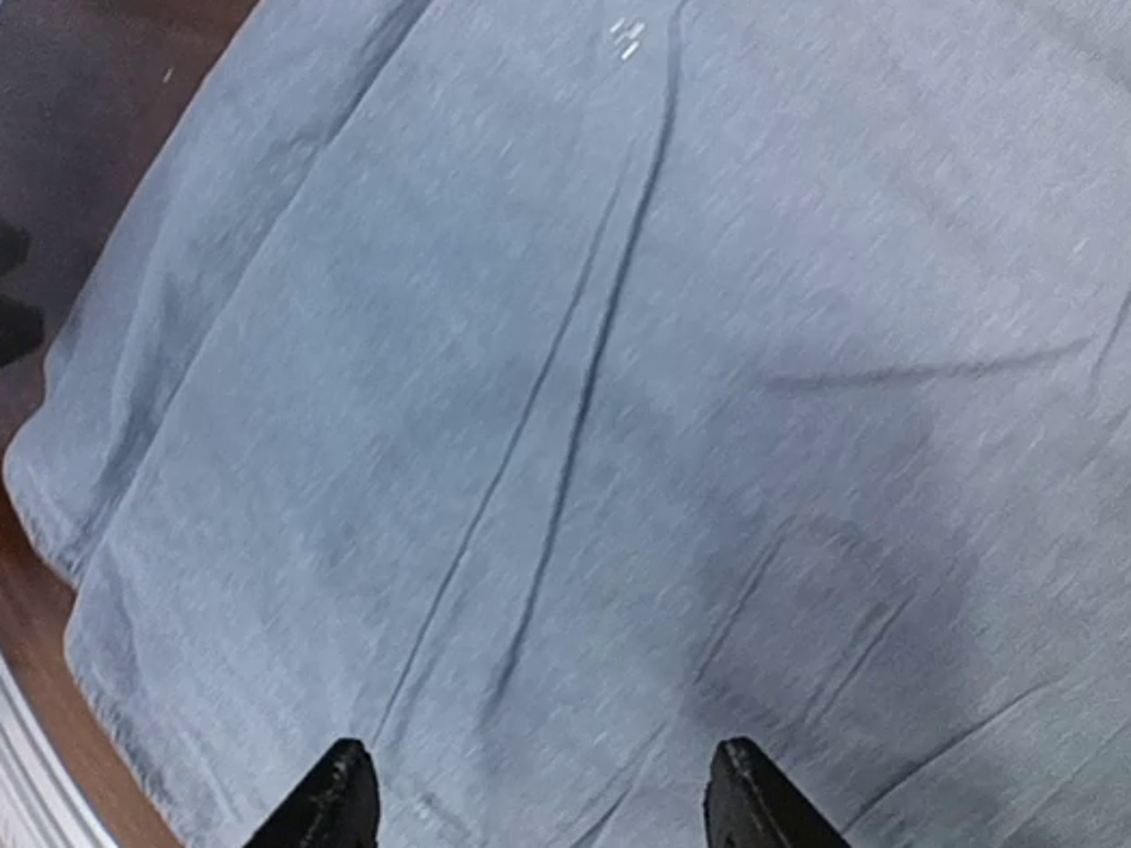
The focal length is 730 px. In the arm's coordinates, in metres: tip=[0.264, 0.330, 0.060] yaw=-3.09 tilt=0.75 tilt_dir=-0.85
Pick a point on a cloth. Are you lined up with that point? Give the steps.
Cloth: pixel (637, 339)
Spot straight below the gripper: (649, 711)
Error right in the picture ~ 0.001 m
Error up in the picture ~ 0.069 m
Picture right, in the arm's axes = (cos(yaw), sin(yaw)) = (cos(-3.09), sin(-3.09)) = (-0.999, -0.052)
Picture up, in the arm's axes = (-sin(yaw), cos(yaw)) = (0.052, -0.999)
Move = error right * picture right + error up * picture up = 0.001 * (-0.999, -0.052) + 0.069 * (0.052, -0.999) = (0.003, -0.069) m
New position = tip + move = (0.264, 0.330) + (0.003, -0.069) = (0.267, 0.261) m
Distance to move = sqrt(0.003**2 + (-0.069)**2) = 0.069 m
Lined up (within 0.02 m)? 0.069 >= 0.02, so no
